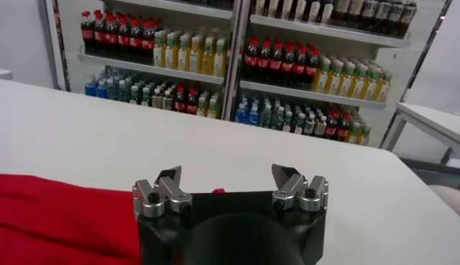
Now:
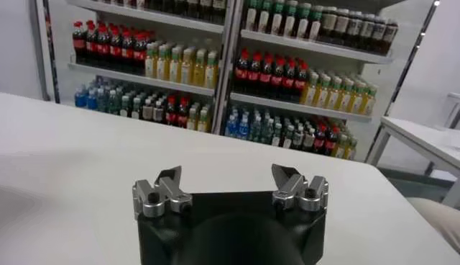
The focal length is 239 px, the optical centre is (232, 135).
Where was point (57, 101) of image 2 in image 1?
[69, 92]
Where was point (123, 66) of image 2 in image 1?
[131, 56]
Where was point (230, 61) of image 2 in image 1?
[239, 48]
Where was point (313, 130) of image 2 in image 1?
[324, 118]
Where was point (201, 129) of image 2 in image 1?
[210, 117]
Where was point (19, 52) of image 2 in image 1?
[30, 44]
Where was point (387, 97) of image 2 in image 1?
[402, 83]
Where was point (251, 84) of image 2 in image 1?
[261, 71]
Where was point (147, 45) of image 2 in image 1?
[155, 34]
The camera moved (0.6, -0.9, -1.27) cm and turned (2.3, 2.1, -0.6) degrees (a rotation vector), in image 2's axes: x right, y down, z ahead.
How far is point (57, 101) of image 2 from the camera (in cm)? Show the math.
Match in image 1: (69, 92)
Lens distortion: small
With the camera's turn undone = (69, 92) rotated by (-2.3, -2.1, 0.6) degrees = (57, 99)
Disparity in y = 99 − 101 = -2 px, too small to triangulate
Depth ≈ 144.9 cm
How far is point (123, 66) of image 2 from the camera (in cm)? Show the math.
Match in image 1: (131, 56)
Lens distortion: small
With the camera's turn undone = (131, 56) rotated by (-2.3, -2.1, 0.6) degrees = (123, 64)
Disparity in y = 64 − 66 = -2 px, too small to triangulate
Depth ≈ 143.8 cm
